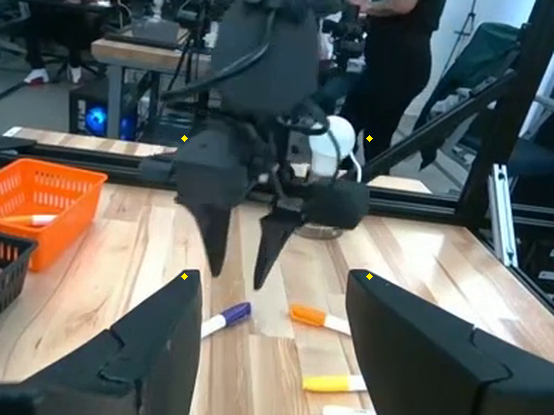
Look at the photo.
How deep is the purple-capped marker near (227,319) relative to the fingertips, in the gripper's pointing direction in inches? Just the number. 10.5
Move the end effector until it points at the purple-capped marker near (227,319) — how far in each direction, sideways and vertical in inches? 0.8 left; 7.1 down
